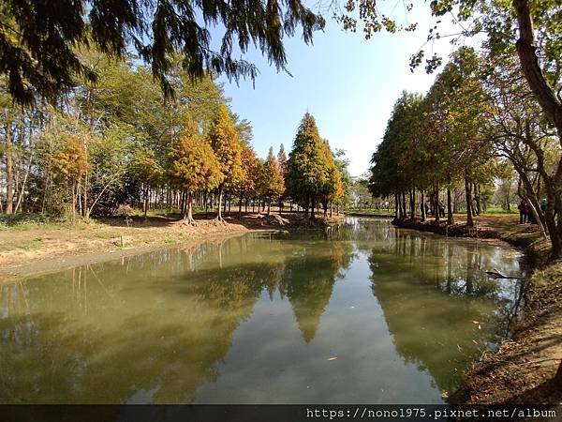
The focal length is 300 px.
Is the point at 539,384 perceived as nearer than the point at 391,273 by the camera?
Yes

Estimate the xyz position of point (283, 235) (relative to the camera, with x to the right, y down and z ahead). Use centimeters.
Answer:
(19, 197, 2411)

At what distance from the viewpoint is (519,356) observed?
3.62 metres

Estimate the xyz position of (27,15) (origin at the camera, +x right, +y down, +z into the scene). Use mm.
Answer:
(-2294, -1769, 2756)

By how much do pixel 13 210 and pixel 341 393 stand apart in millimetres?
27504

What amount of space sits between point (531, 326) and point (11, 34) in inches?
294

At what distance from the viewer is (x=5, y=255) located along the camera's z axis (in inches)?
441

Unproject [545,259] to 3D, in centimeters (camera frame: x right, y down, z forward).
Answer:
(794, 145, 913)

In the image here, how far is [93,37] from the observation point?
2.93m

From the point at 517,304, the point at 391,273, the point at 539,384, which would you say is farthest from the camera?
the point at 391,273

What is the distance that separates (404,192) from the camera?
29141 millimetres

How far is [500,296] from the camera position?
24.8ft

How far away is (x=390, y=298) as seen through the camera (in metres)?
7.64

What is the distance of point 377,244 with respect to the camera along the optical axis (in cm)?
1827

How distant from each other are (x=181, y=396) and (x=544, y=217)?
457 inches

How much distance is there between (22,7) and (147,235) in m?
17.3

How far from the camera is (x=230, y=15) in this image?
2.96m

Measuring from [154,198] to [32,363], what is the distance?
134 ft

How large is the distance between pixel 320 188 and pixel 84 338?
25.9m

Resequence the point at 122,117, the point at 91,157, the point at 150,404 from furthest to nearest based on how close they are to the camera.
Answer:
the point at 122,117 > the point at 91,157 > the point at 150,404

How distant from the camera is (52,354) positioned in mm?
4965

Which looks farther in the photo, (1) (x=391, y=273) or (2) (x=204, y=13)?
(1) (x=391, y=273)

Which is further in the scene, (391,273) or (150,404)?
(391,273)
